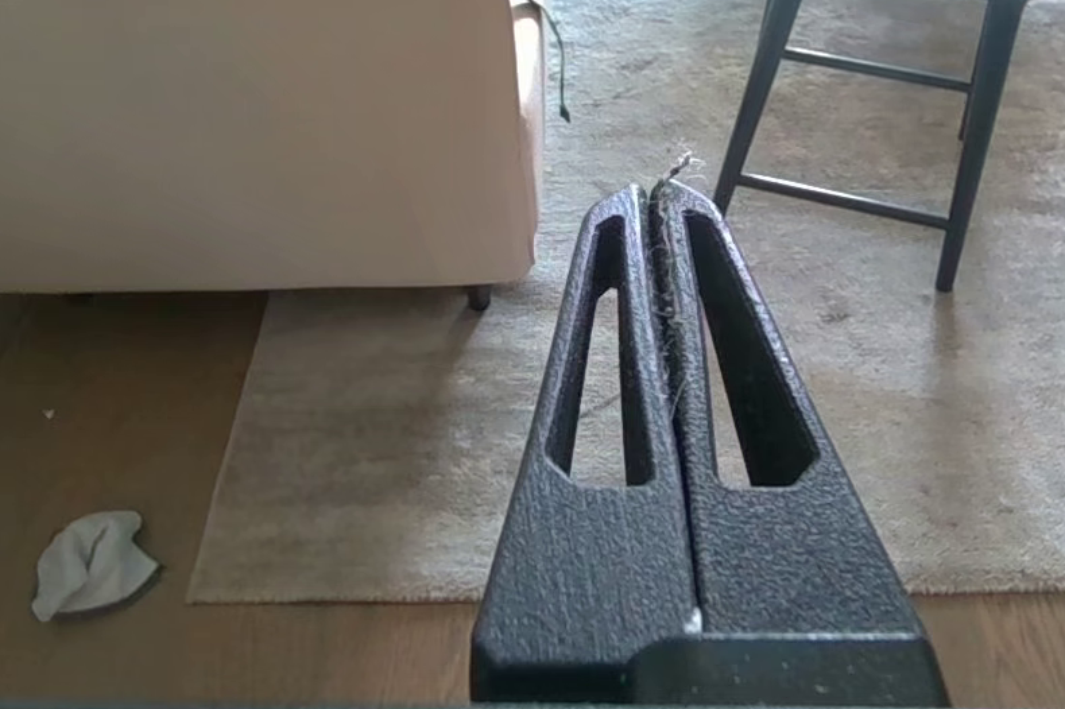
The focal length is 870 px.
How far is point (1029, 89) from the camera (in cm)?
164.4
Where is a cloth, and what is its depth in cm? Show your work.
Location: (92, 562)
Edge pixels: (75, 519), (101, 609)
Apparent size = sqrt((101 - 75)^2 + (609 - 519)^2) = 94 px
Physical size ≈ 11.9 cm
Distance = focal length * physical size / apparent size = 870 * 11.9 / 94 = 110.1 cm
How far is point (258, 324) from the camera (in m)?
1.355
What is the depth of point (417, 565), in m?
1.101
